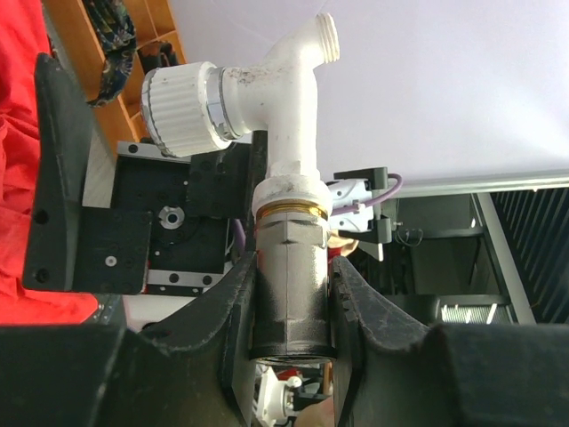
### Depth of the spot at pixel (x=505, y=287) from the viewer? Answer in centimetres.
That's 406.3cm.

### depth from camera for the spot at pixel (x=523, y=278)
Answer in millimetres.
The depth is 4080mm.

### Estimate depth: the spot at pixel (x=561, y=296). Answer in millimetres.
Estimated at 3414mm.

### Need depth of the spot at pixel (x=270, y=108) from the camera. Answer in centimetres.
Estimated at 15.2cm.

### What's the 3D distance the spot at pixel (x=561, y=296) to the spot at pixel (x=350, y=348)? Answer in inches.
167.7in

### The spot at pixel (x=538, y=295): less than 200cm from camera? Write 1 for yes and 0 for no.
0

